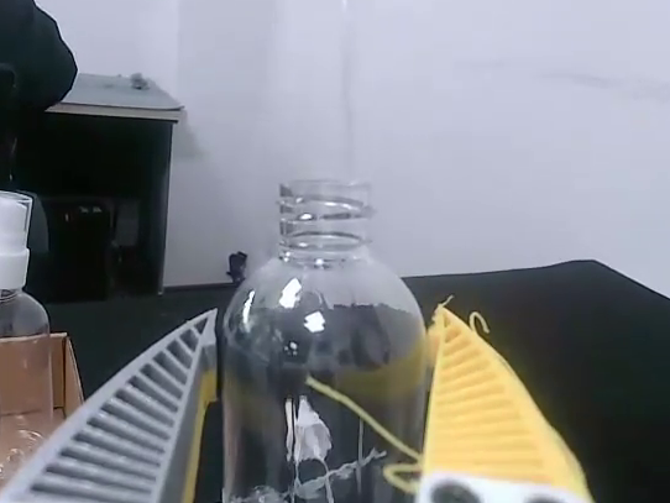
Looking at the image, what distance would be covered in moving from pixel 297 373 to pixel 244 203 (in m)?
1.588

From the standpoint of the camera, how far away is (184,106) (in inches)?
61.77

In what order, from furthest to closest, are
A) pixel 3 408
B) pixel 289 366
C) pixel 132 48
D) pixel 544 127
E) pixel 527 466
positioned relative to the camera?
1. pixel 132 48
2. pixel 544 127
3. pixel 3 408
4. pixel 289 366
5. pixel 527 466

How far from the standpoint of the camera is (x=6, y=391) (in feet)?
0.869

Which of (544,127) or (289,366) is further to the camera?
(544,127)

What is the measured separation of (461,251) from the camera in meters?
1.106

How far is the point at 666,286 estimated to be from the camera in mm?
831

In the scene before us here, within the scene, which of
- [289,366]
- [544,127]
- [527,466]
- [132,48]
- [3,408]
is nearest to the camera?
[527,466]

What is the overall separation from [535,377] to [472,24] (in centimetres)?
73.0

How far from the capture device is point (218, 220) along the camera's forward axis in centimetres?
168.7

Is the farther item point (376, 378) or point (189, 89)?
point (189, 89)

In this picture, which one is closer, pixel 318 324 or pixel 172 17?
pixel 318 324

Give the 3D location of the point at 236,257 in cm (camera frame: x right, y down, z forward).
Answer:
(-30.4, 1.9, 172.4)

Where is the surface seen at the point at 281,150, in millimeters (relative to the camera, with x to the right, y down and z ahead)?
(-148, -279, 1536)

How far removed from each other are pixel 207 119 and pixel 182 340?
1558 mm

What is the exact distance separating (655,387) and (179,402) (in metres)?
0.560

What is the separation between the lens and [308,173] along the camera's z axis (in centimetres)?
146.1

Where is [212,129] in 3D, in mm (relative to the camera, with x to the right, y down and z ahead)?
(-355, -354, 1601)

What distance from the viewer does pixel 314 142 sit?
142.4cm

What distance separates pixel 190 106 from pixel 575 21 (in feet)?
3.396

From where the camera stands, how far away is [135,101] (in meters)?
1.438

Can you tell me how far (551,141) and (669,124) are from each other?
0.172 metres

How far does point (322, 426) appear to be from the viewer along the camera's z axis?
11.9cm
